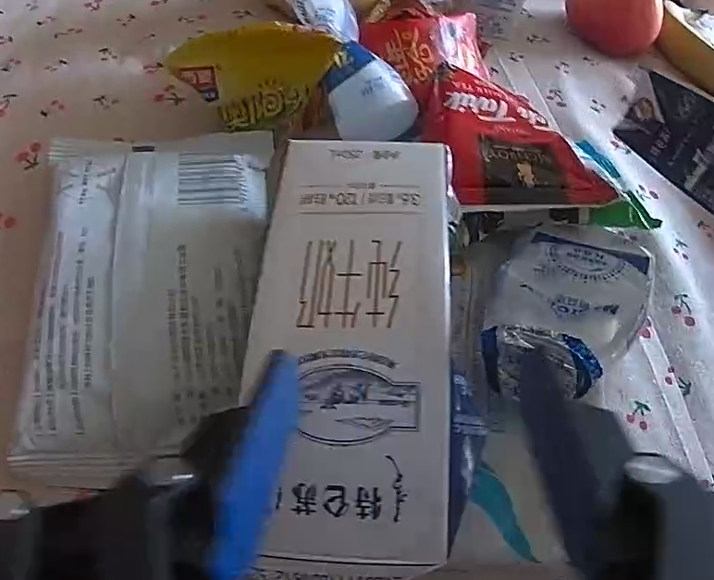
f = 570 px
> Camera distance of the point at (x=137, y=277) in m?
around 0.176 metres
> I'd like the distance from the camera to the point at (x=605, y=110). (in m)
around 0.312 metres
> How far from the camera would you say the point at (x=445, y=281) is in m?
around 0.150 metres
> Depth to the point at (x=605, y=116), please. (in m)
around 0.308 metres
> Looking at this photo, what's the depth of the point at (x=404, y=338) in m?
around 0.141 metres
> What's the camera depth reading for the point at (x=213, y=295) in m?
around 0.178 metres
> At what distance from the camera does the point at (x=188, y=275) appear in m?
around 0.180 metres
